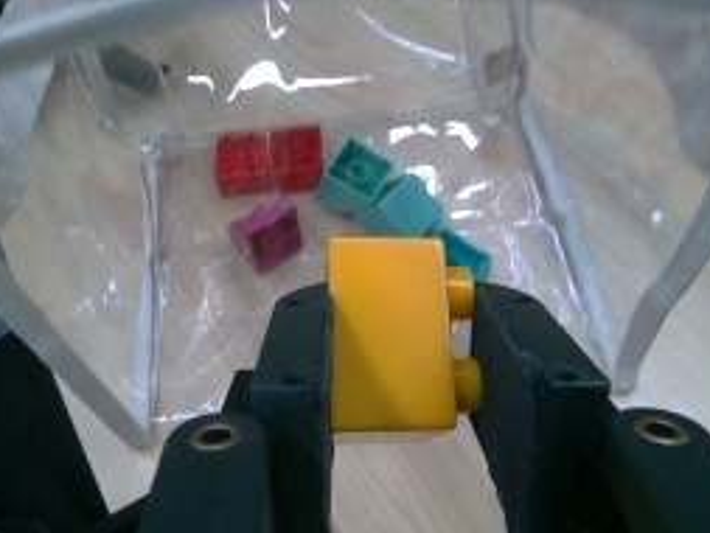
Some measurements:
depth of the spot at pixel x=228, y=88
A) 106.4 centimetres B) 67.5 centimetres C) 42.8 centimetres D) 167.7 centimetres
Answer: C
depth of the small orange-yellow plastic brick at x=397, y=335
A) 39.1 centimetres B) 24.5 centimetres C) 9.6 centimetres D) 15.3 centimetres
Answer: C
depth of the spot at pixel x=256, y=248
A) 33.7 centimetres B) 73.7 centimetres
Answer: A
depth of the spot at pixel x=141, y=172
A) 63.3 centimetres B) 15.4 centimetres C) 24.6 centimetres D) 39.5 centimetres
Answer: D
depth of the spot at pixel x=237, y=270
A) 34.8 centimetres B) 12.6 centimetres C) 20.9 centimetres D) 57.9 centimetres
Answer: A
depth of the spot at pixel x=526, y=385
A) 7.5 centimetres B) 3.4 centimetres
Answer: A
